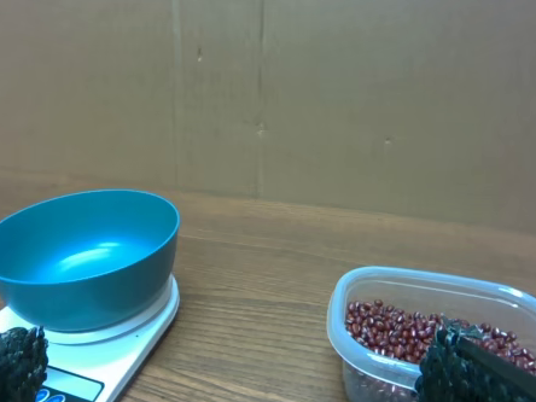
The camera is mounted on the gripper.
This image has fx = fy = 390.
<question>If the end effector wanted to touch the white scale at x=95, y=357, how should it shift along each of its own axes?</question>
<answer>left: 11.6 centimetres, down: 17.0 centimetres and forward: 16.1 centimetres</answer>
<question>From the tips of the fingers, how far forward along the approach axis is the bowl at x=75, y=257?</question>
<answer>27.3 centimetres</answer>
<question>What lateral offset separates the bowl at x=75, y=257 from the gripper's fingertips?</question>
<answer>left: 17.2 centimetres</answer>
